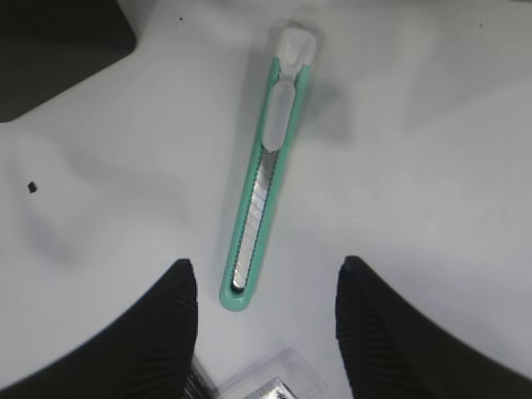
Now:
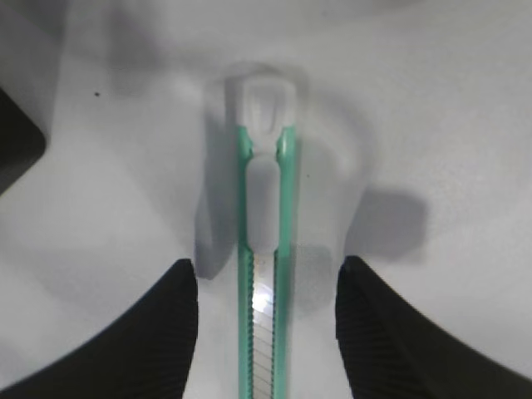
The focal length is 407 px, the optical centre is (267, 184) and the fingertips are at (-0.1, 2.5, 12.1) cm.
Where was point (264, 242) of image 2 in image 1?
[272, 142]
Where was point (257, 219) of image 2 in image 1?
[272, 124]
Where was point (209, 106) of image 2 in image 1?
[255, 45]
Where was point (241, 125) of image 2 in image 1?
[276, 57]
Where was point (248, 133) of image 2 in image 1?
[280, 63]
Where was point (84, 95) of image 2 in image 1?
[171, 17]
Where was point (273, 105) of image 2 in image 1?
[300, 47]
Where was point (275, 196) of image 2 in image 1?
[287, 110]
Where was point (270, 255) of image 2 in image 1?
[273, 153]
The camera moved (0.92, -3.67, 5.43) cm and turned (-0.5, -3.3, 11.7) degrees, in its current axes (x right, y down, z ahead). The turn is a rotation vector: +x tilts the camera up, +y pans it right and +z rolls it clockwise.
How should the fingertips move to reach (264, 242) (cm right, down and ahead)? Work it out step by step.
Same point in image 1: (272, 142)
Lens distortion: small
Corrected for the turn = (272, 142) rotated by (0.5, 3.3, -11.7) degrees = (286, 136)
Shift in y = 136 − 242 = -106 px
Pixels from centre = 136 − 184 = -48 px
Depth = (focal length × move down − pixels from centre × move ahead) / shift = (407 × (-3.67) − (-48) × 5.43) / (-106) = (-1493.69 − (-260.64)) / (-106) = -1233.05 / (-106) = 11.6 cm
Right of the camera = (x − centre x) × depth / focal length = (264 − 267) × 11.6 / 407 = -0.1 cm
Down from the camera = (y − centre y) × depth / focal length = (242 − 184) × 11.6 / 407 = 1.7 cm
Offset = (right, down, depth) − fingertips = (-0.1, 1.7, 11.6) − (-0.1, 2.5, 12.1) = (0.0, -0.8, -0.5) cm
Between the fingers? maybe
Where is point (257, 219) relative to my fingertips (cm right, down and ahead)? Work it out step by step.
Same point in image 1: (272, 124)
Lens distortion: small
Corrected for the turn = (272, 124) rotated by (0.5, 3.3, -11.7) degrees = (283, 118)
Shift in y = 118 − 219 = -101 px
Pixels from centre = 118 − 184 = -66 px
Depth = (focal length × move down − pixels from centre × move ahead) / shift = (407 × (-3.67) − (-66) × 5.43) / (-101) = (-1493.69 − (-358.38)) / (-101) = -1135.31 / (-101) = 11.2 cm
Right of the camera = (x − centre x) × depth / focal length = (257 − 267) × 11.2 / 407 = -0.3 cm
Down from the camera = (y − centre y) × depth / focal length = (219 − 184) × 11.2 / 407 = 1.0 cm
Offset = (right, down, depth) − fingertips = (-0.3, 1.0, 11.2) − (-0.1, 2.5, 12.1) = (-0.2, -1.5, -0.9) cm
Between the fingers? maybe
